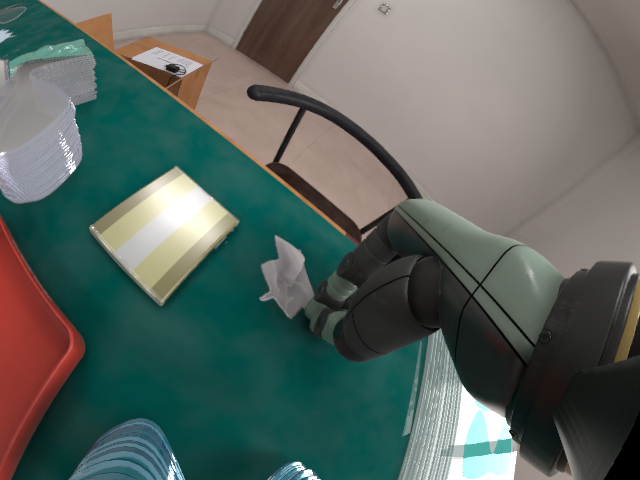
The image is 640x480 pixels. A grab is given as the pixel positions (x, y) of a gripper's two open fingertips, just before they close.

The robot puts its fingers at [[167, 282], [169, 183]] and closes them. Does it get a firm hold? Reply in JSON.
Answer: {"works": false, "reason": "too_narrow"}

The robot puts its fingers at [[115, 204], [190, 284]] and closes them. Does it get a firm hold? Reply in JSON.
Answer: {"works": true}

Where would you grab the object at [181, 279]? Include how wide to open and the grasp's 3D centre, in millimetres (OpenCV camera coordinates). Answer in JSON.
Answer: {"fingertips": [[132, 192], [208, 264]], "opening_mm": 90, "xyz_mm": [-118, -10, 171]}

